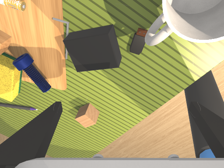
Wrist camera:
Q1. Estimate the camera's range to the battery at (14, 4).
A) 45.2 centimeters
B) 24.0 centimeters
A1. B)

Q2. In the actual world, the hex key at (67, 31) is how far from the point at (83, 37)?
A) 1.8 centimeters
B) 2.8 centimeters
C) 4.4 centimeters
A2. C)

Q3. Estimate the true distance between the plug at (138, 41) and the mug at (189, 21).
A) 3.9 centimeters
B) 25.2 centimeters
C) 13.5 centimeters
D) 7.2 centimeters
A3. D)

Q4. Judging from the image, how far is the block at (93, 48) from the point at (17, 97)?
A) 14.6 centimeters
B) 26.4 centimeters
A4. B)

